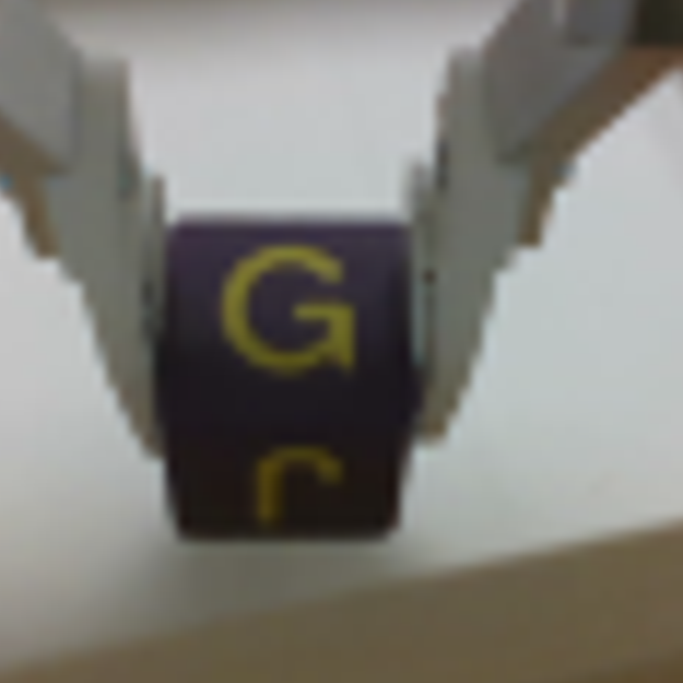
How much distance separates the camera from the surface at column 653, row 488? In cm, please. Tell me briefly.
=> The camera is 24.3 cm from the surface at column 653, row 488.
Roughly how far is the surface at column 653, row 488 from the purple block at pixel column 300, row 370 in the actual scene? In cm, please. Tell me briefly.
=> About 8.9 cm, straight-line.
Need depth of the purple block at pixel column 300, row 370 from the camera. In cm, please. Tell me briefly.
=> I'd estimate 19.1 cm.
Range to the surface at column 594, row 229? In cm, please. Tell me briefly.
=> About 28.5 cm from the camera.
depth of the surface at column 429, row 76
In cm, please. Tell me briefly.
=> 30.1 cm or so.
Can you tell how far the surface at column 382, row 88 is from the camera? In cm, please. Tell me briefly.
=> Close to 29.7 cm.
